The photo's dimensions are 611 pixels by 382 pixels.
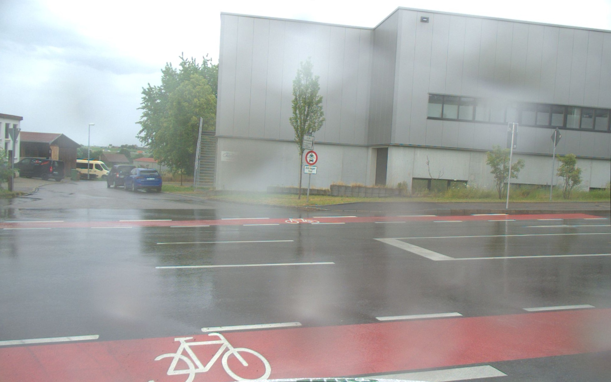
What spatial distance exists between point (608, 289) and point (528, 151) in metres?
25.3

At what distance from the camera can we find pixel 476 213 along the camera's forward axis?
62.0ft

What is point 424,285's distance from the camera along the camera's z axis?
7503 millimetres

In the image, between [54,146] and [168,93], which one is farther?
[168,93]

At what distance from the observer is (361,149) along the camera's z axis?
3464cm

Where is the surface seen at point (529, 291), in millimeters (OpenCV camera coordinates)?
(3097, 1399, 7271)

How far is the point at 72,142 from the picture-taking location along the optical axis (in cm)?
5971

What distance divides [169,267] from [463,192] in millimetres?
20260

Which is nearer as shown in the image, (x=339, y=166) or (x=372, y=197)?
(x=372, y=197)

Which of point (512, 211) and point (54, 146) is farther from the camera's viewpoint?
point (54, 146)

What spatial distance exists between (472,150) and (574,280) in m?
23.4

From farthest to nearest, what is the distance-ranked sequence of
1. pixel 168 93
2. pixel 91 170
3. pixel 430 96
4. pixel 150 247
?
pixel 168 93 → pixel 91 170 → pixel 430 96 → pixel 150 247

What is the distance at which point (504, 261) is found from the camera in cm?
972

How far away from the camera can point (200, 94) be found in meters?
60.0

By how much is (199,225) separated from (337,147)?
20.7 meters

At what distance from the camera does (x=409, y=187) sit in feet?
98.6

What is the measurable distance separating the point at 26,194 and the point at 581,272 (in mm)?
26231

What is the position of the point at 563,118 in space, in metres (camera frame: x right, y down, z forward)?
(15.53, -4.05, 31.53)

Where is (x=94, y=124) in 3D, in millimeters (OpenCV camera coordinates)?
(-23913, -6649, 56923)

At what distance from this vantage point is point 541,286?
7.70 m

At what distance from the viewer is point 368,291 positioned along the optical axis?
7049 millimetres

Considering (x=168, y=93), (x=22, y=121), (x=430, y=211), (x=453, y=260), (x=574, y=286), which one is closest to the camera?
(x=574, y=286)

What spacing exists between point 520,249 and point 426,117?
64.1 feet
